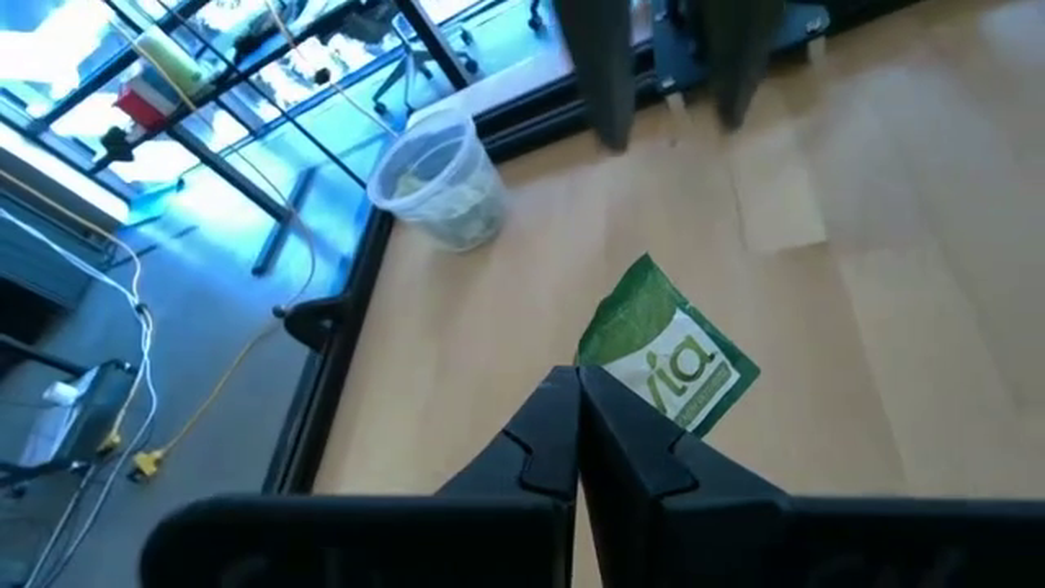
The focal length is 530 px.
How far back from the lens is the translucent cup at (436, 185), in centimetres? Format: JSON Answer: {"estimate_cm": 40.7}
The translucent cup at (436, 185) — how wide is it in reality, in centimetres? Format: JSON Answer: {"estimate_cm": 12.0}
